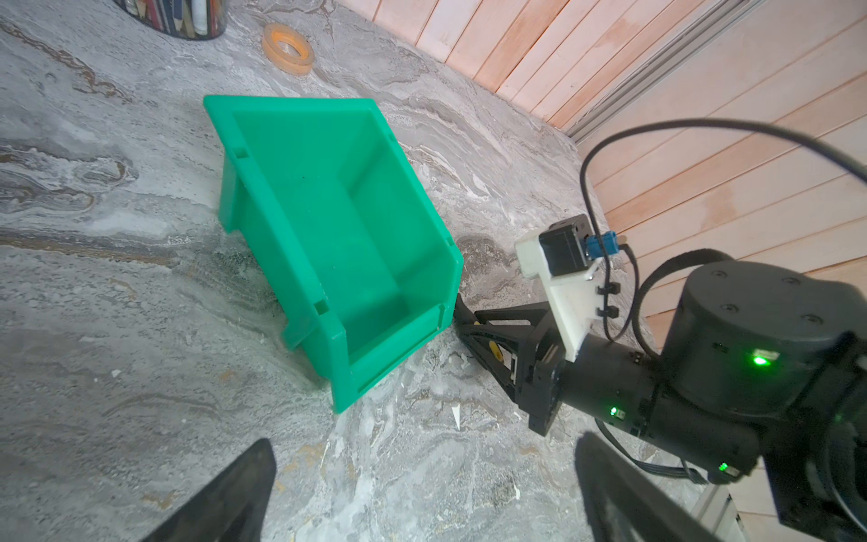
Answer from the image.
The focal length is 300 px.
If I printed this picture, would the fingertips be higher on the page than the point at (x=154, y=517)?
Yes.
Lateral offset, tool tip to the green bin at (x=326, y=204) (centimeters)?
Centering the tool tip on the green bin at (x=326, y=204) calls for a sideways translation of 8.7 cm to the left.
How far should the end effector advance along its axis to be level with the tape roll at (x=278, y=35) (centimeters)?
Measured along the approach axis, the fingertips are short of the tape roll at (x=278, y=35) by 31.3 cm.
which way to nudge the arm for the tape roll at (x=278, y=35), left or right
Relative to the gripper, the tape roll at (x=278, y=35) is on the left.
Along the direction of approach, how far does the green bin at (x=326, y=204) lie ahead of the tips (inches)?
For the fingertips to be even with the green bin at (x=326, y=204), the arm must advance 8.3 in.
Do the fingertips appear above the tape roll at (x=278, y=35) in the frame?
No.
